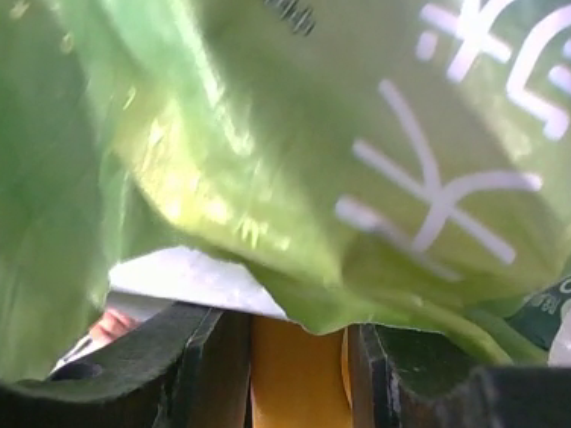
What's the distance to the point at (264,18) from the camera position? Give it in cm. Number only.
8.4

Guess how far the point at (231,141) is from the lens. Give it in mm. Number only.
85

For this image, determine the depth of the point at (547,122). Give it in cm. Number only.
7.7

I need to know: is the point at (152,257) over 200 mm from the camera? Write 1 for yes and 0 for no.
0

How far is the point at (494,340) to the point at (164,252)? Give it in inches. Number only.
2.2

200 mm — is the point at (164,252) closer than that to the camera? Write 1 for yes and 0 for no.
1

